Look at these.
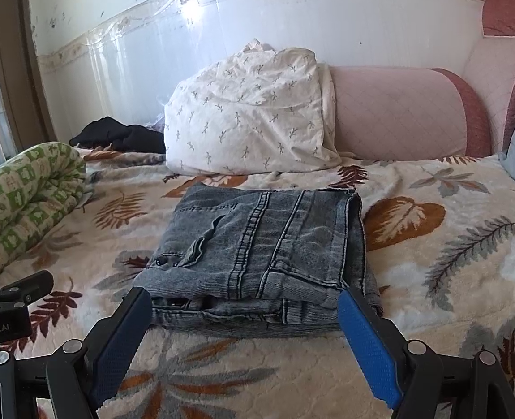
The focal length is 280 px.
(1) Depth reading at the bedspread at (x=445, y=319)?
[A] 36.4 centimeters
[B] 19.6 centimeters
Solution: B
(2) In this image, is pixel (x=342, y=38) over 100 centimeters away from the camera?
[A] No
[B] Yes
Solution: A
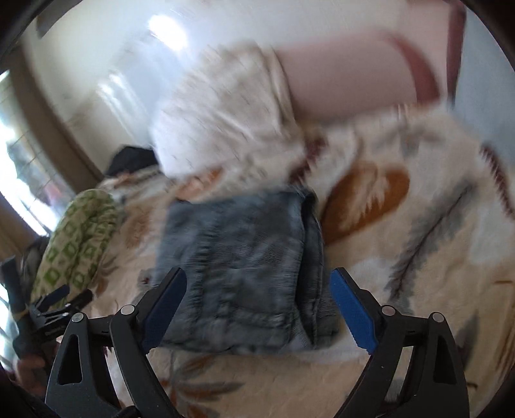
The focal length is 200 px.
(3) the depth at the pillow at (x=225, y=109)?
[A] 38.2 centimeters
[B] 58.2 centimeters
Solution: A
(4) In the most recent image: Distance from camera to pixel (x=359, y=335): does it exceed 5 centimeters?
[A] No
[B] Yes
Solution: B
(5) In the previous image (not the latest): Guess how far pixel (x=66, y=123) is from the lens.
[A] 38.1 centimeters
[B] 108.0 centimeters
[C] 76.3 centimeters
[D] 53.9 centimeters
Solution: B
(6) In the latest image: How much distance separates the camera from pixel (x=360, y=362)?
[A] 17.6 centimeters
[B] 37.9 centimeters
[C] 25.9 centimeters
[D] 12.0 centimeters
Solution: D
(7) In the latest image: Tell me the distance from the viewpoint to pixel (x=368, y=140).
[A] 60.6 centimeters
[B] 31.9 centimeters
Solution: B
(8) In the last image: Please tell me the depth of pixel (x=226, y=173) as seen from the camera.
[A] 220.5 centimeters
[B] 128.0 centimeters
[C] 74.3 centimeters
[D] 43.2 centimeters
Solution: D
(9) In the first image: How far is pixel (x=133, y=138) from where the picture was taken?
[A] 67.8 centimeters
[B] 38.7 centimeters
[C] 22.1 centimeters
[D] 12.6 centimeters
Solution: A
